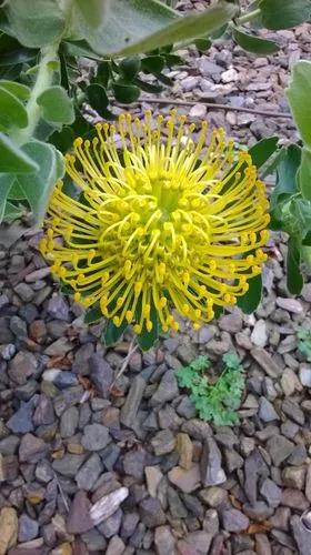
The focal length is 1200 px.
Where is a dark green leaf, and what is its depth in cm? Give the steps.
Position in the image: (293, 268)
Opposite edges: (292, 238), (294, 294)
Size in the image = √((294 − 292)² + (294 − 238)²) = 56 px
True size ≈ 2.8 cm
Depth = focal length × true size ÷ size in the image = 1200 × 2.8 ÷ 56 = 60.0 cm
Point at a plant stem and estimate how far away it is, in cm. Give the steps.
Position in the image: (37, 91)
Opposite edges: (21, 143), (53, 43)
Size in the image = √((53 − 21)² + (143 − 43)²) = 105 px
True size ≈ 4.2 cm
Depth = focal length × true size ÷ size in the image = 1200 × 4.2 ÷ 105 = 48.0 cm
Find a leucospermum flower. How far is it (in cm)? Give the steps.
Position in the image: (157, 222)
Opposite edges: (43, 240), (266, 207)
Size in the image = √((266 − 43)² + (240 − 207)²) = 225 px
True size ≈ 10.8 cm
Depth = focal length × true size ÷ size in the image = 1200 × 10.8 ÷ 225 = 57.6 cm
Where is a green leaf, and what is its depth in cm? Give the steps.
Position in the image: (42, 177)
Opposite edges: (36, 220), (44, 144)
Size in the image = √((44 − 36)² + (220 − 144)²) = 76 px
True size ≈ 2.8 cm
Depth = focal length × true size ÷ size in the image = 1200 × 2.8 ÷ 76 = 44.2 cm
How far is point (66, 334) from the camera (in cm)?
88.1
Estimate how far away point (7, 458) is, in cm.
81.4
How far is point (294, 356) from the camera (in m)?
0.903
